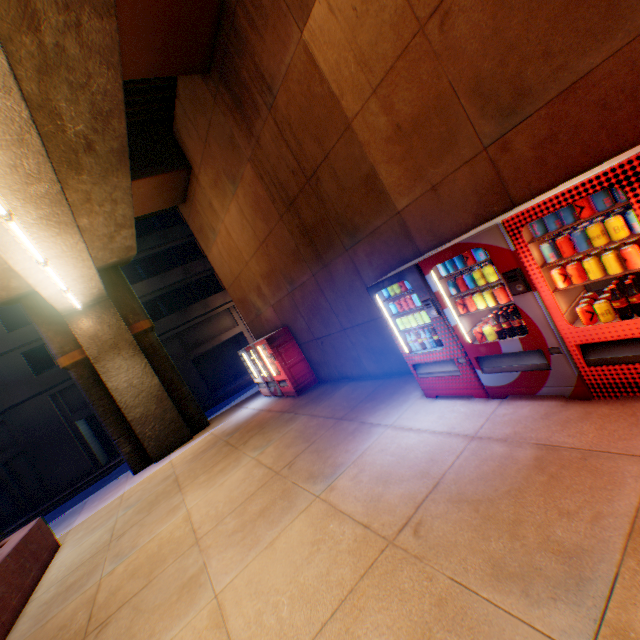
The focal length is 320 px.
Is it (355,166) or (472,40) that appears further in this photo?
(355,166)

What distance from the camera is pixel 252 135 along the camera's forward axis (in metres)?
6.85

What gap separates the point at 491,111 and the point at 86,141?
21.7 feet

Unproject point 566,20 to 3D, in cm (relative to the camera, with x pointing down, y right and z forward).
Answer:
(-259, 213, 277)

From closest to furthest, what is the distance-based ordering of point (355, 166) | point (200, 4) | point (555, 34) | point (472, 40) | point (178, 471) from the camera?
point (555, 34)
point (472, 40)
point (355, 166)
point (200, 4)
point (178, 471)

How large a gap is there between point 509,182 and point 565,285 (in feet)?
4.53

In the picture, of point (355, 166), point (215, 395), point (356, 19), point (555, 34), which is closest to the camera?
point (555, 34)

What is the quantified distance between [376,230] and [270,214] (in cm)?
331

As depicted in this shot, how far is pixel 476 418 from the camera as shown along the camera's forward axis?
3959 mm

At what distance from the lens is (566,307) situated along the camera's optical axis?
3248mm

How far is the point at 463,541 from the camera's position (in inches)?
100

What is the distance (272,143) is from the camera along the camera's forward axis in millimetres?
6473

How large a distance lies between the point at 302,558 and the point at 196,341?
75.0ft

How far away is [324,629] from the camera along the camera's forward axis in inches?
97.5

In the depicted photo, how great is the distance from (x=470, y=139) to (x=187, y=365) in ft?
76.6

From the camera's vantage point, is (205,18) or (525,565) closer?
(525,565)

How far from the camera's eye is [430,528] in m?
2.82

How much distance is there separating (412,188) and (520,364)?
2.75 m

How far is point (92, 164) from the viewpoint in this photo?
252 inches

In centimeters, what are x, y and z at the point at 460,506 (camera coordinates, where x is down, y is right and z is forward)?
(167, 126, 287)

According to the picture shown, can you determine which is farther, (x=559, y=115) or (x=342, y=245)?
(x=342, y=245)

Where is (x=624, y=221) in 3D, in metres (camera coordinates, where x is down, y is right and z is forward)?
(-0.83, 2.57, 2.70)

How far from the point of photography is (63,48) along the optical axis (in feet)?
14.0
